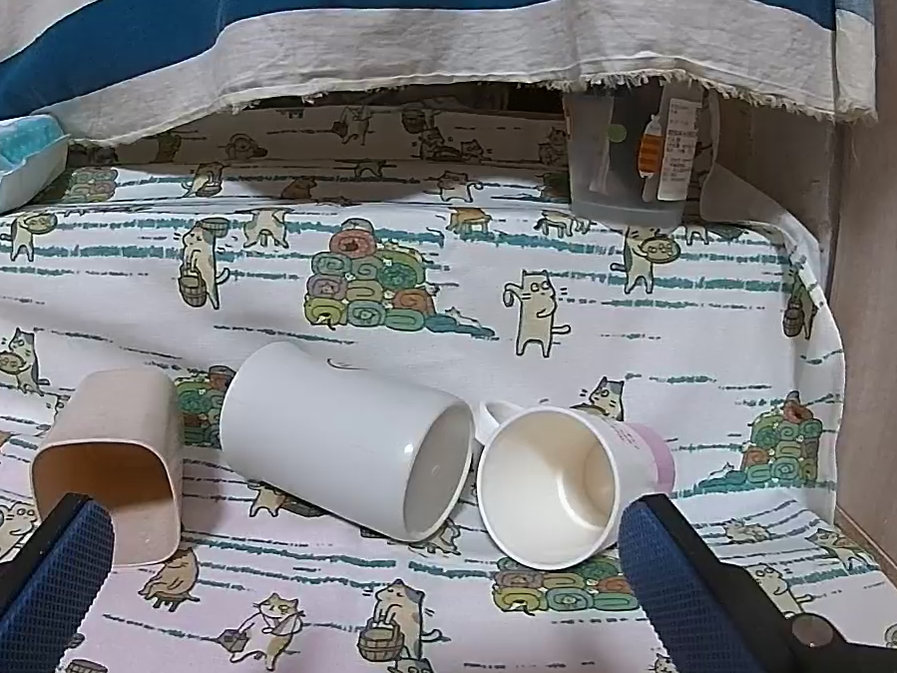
### Which side of the white cup @ (380,450), right or left from the camera's view, can a gripper come in from sideways with no risk of bumping the beige cup @ (98,437)?
A: right
B: left
A

### Which way, left or right in the camera's view, would the white cup @ (380,450) move if kicked on the side turned toward the beige cup @ (98,437)?
A: right
B: left
A

